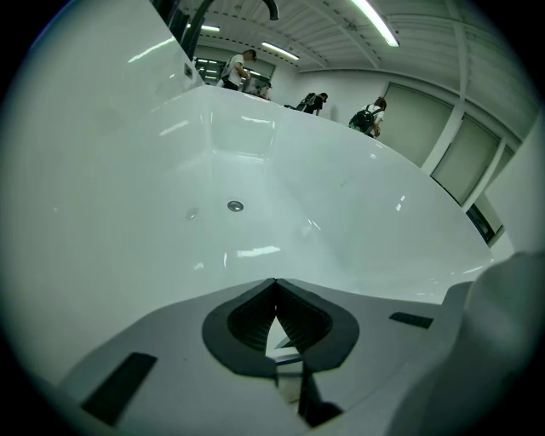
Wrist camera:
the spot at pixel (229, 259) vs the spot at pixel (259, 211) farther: The spot at pixel (259, 211)
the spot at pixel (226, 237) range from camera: 40 centimeters
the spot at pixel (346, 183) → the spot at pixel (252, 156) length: 69 centimeters
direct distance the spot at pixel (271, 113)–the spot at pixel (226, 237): 94 centimeters
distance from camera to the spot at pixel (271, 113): 80 centimeters
